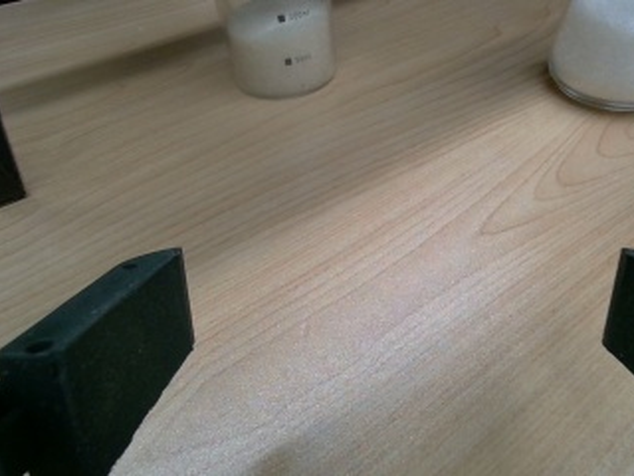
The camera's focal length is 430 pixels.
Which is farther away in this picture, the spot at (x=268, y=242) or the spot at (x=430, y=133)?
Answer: The farther one is the spot at (x=430, y=133).
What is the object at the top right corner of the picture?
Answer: It's a clear container with something white inside, only partly in view.
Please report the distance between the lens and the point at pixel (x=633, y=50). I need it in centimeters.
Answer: Its depth is about 25.1 centimetres.
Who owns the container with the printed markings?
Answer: Can't tell from the photo.
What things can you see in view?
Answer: I can see two containers with white contents, a wood-grain surface, my dark gripper fingers and part of a black object at the left edge.
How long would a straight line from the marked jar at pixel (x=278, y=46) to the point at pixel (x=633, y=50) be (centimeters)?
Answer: Approximately 23.2 centimetres.
